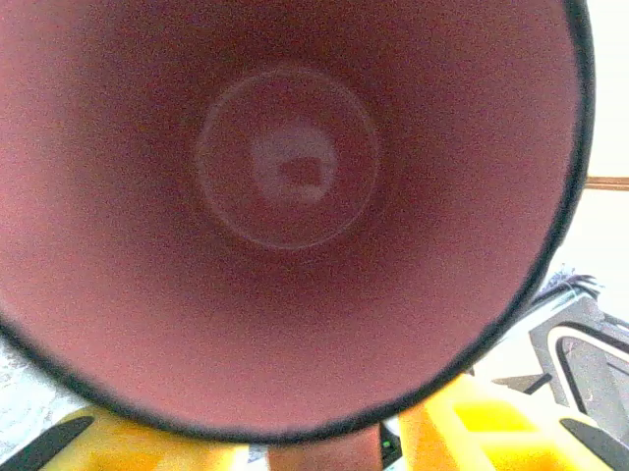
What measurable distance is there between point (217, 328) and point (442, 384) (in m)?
0.044

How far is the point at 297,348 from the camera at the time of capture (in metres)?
0.074

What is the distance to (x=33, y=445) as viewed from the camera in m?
0.056

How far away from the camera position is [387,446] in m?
0.459

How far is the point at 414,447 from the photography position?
0.076 metres

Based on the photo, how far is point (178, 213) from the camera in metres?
0.100

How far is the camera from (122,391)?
53 mm

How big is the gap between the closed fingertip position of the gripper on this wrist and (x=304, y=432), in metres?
0.039

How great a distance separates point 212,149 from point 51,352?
3.68 inches

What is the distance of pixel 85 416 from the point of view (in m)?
0.064

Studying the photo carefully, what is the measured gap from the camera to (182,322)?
0.242 ft

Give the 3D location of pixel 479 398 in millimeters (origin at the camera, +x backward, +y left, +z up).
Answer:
(-70, -29, -30)

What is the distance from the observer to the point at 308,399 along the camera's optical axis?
0.200ft

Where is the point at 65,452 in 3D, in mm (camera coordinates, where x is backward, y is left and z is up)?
(-54, 36, -31)

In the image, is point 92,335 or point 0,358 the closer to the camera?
point 92,335

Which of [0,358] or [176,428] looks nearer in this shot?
[176,428]

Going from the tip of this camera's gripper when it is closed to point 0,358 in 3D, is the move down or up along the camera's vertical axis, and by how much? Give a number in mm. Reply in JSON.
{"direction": "down", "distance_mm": 119}

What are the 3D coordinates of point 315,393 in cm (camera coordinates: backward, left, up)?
(-6.2, 0.1, -2.5)

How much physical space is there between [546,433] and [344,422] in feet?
0.103

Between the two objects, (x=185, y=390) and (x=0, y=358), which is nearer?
(x=185, y=390)

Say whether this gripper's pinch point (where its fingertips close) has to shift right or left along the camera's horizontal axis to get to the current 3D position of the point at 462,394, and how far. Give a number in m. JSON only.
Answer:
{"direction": "right", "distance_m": 0.025}

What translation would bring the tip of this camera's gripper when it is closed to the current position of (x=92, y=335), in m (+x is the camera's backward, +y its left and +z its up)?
(0.035, 0.035, 0.020)

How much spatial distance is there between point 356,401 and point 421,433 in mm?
22
